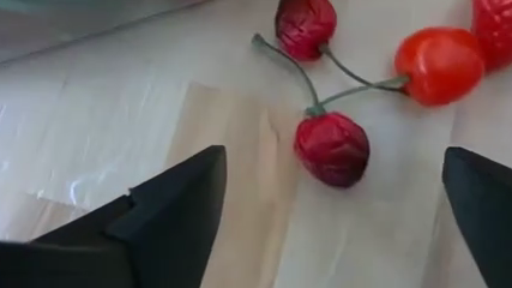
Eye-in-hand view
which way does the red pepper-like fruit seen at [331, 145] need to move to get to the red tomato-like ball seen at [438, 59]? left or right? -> right
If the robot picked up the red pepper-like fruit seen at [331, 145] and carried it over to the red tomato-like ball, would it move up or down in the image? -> up
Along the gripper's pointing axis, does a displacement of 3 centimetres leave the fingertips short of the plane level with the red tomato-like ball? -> no
